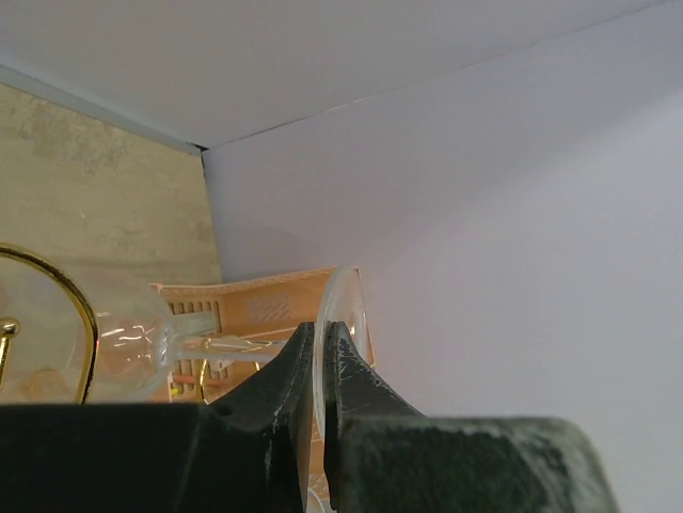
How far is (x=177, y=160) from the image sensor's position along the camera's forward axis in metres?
0.739

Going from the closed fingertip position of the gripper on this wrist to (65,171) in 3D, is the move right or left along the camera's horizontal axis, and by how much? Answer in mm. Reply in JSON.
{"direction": "left", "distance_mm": 344}

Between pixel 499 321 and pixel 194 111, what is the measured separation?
0.629m

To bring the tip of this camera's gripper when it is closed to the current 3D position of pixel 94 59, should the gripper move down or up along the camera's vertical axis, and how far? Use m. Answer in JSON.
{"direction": "up", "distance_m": 0.272}

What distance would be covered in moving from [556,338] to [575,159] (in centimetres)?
29.8

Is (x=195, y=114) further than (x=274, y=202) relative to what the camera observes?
No

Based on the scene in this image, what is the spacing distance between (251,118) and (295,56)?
0.202 m

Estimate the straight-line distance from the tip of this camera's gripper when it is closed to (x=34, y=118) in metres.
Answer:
0.535

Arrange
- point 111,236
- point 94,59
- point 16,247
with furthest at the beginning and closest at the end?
point 111,236, point 94,59, point 16,247

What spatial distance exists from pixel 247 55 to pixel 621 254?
0.650m

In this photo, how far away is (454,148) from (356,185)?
0.186 metres

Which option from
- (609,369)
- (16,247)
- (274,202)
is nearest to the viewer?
(16,247)

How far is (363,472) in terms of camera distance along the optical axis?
0.030 m

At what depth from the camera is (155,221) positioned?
0.652 metres

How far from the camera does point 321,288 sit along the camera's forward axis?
2.300 ft

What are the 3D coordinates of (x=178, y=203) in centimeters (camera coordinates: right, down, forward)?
(-29.2, -9.8, 71.7)

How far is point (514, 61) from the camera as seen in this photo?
695 millimetres

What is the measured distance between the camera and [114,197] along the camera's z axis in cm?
58.3

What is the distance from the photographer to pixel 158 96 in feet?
2.039

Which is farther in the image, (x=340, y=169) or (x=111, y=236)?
(x=340, y=169)

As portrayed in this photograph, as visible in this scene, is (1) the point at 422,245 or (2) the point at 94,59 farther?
(1) the point at 422,245

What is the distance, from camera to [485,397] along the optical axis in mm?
731

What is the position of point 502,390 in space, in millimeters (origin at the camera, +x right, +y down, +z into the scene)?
(272, 228, 723)

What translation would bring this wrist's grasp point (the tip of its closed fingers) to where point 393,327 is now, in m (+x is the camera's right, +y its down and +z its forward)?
(0.094, 0.099, 0.620)

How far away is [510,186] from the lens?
2.316ft

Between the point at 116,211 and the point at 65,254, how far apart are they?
0.110 metres

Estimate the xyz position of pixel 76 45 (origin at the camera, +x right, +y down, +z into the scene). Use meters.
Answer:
(-0.314, -0.249, 0.476)
